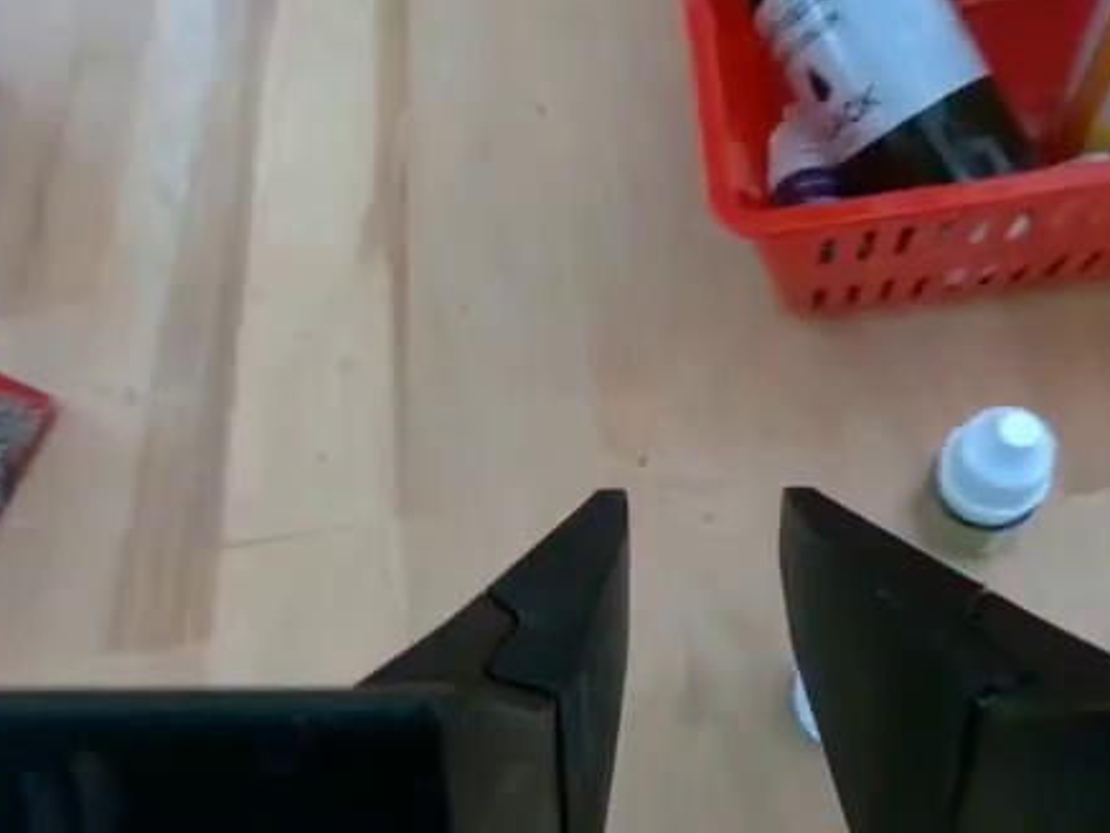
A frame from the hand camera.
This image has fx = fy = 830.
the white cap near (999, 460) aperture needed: 1.9 centimeters
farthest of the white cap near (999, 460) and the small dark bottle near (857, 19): The small dark bottle
